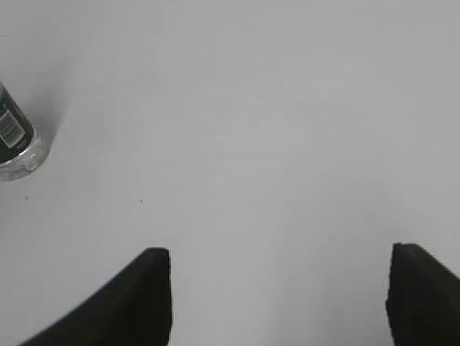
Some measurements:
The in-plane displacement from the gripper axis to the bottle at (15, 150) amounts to 226 millimetres to the left and 69 millimetres down.
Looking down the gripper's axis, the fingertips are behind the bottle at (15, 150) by 287 millimetres.
